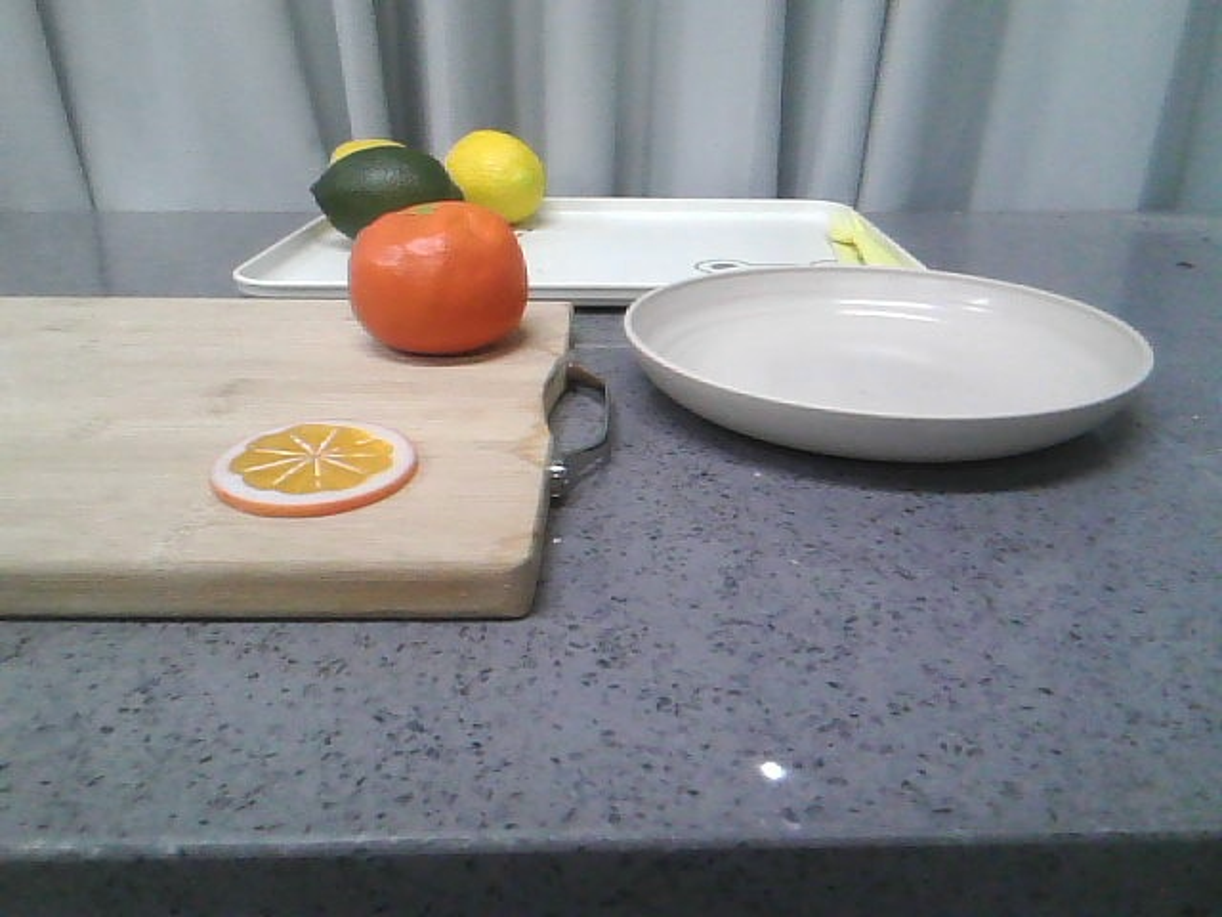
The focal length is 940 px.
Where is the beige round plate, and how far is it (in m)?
(1005, 358), 0.406 m
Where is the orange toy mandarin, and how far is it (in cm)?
(430, 276), 34.3 cm
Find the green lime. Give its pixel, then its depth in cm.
(359, 186), 57.5 cm
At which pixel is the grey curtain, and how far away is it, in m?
(107, 106), 0.741 m
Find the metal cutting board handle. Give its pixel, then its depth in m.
(568, 375), 0.380 m
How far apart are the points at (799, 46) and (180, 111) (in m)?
0.494
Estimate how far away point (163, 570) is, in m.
0.231
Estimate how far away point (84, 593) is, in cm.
23.3
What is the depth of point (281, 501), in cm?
25.0
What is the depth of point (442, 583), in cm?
23.1
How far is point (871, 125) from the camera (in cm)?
74.2
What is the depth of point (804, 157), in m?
0.767
